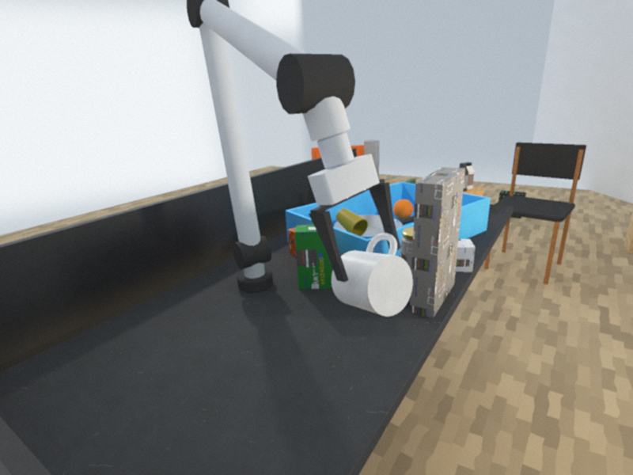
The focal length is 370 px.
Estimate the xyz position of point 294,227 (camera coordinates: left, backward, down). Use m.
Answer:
(0.074, -1.262, -0.033)

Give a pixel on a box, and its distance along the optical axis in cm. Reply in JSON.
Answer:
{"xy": [312, 259], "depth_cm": 96.7}

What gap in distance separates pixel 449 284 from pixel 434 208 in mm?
263

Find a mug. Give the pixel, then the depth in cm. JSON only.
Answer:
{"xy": [375, 279], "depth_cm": 52.0}

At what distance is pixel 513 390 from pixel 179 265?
1465mm

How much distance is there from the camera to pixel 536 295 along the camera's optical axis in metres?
2.322

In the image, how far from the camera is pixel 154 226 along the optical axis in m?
1.054

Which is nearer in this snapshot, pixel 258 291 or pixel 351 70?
pixel 351 70

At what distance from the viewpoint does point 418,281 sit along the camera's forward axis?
32.81 inches

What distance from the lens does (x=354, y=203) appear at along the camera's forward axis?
145.9cm

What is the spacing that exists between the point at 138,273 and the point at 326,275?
1.716 feet

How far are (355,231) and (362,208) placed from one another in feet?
0.949

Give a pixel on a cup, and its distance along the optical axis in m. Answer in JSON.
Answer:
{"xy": [350, 222], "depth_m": 1.182}

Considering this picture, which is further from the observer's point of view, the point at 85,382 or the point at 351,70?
the point at 85,382

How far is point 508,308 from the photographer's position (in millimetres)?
2203

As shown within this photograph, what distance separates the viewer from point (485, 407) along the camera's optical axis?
152.7 centimetres

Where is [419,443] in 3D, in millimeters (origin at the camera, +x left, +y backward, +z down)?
(-383, -1383, 765)

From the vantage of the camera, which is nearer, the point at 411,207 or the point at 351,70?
the point at 351,70

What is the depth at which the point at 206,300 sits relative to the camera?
967 mm

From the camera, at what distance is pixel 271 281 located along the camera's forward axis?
1019mm
